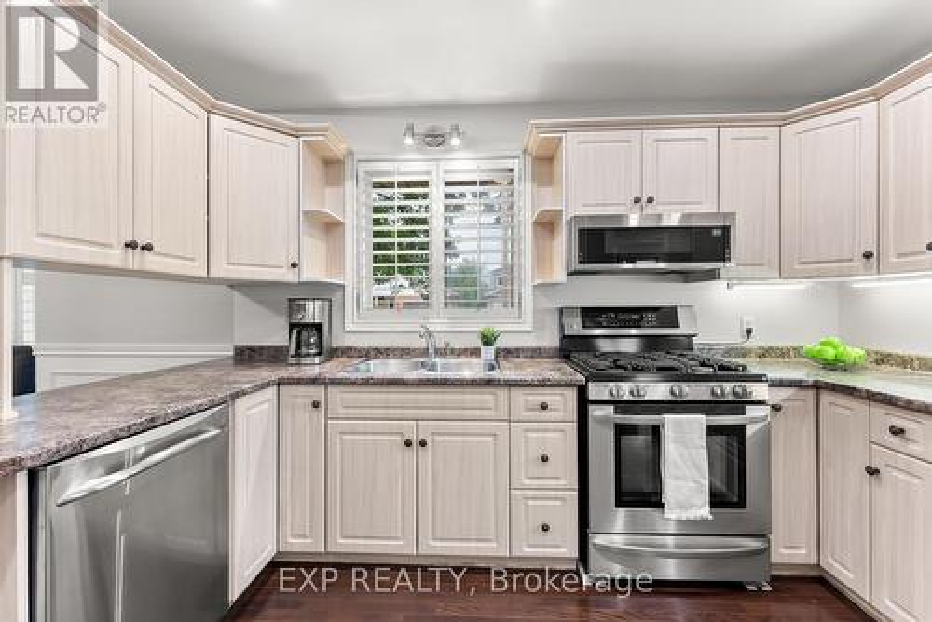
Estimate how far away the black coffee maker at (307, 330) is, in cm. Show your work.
Edges: (309, 297), (309, 364)
Real size ≈ 38.8 cm
Apparent size = 364 - 297 = 67 px
Focal length ≈ 490 px
Distance = focal length · real size / apparent size = 490 · 38.8 / 67 = 283.8 cm
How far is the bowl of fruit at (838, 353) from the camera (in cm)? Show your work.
Edges: (808, 344), (862, 366)
Real size ≈ 29.8 cm
Apparent size = √((862 - 808)² + (366 - 344)²) = 58 px
Distance = focal length · real size / apparent size = 490 · 29.8 / 58 = 251.8 cm
